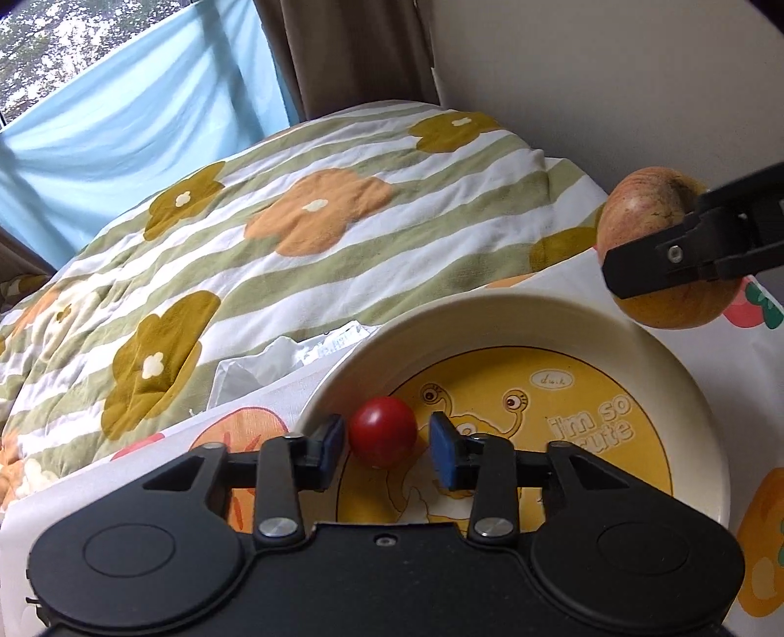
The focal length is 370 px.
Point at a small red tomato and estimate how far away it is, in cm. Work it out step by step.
Pixel: (382, 431)
Endpoints: (358, 458), (409, 407)
Size in pixels = √((409 - 358)² + (458 - 407)²) = 72 px
True size ≈ 3.3 cm
Distance from the camera = focal length × true size / size in pixels = 370 × 3.3 / 72 = 17.0 cm
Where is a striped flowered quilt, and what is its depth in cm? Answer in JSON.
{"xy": [293, 206], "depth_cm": 67.2}
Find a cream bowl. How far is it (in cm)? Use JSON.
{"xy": [682, 375], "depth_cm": 13.1}
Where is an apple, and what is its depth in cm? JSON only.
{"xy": [641, 206], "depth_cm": 10.3}
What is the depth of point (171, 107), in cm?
93.3
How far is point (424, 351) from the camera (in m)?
0.186
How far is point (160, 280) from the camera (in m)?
0.640
